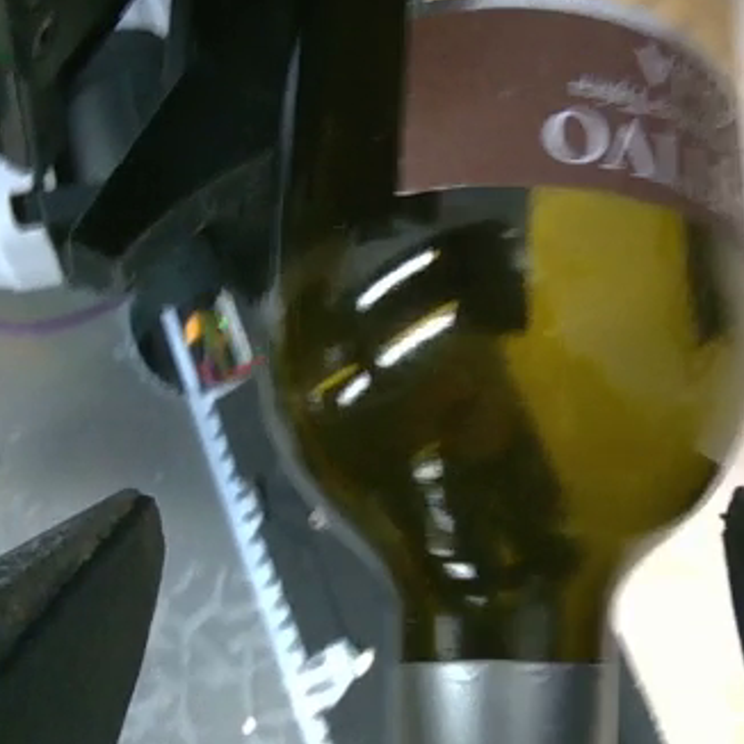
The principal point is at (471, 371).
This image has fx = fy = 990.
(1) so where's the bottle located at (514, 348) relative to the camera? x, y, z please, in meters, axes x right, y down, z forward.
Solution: 0.005, -0.003, 0.119
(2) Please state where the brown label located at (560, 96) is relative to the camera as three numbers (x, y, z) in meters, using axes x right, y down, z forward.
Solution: 0.011, -0.035, 0.125
